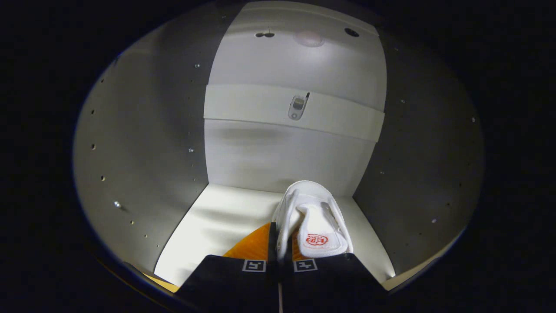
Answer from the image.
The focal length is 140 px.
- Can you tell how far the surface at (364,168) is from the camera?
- 273 mm
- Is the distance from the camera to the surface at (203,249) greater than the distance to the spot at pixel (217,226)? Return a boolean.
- false
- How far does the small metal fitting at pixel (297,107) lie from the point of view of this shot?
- 213 mm
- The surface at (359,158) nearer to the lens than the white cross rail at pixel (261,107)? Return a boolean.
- false
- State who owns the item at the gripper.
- Can't tell from the photo.
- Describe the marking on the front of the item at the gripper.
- It has a small red logo printed or stitched on it.
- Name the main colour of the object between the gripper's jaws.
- The object between the jaws is mostly white.
